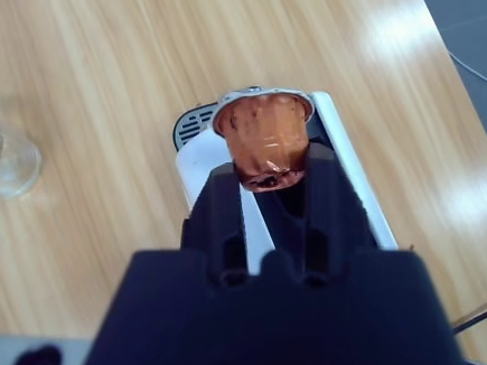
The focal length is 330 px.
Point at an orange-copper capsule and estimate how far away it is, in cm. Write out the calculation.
Pixel: (260, 121)
Opposite edges: (256, 191), (265, 89)
Size in the image = sqrt((265 - 256)^2 + (191 - 89)^2) = 102 px
True size: about 3.5 cm
Depth = focal length * true size / size in the image = 330 * 3.5 / 102 = 11.3 cm
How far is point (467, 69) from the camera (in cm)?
148.6
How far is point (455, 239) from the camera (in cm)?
43.2
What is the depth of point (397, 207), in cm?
42.1
